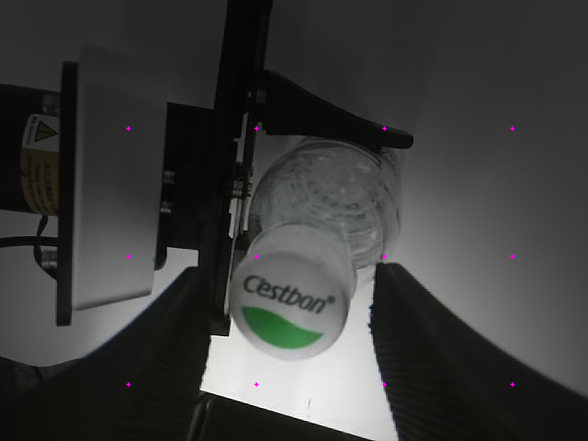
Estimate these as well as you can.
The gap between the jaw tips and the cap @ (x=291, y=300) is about 10 millimetres.
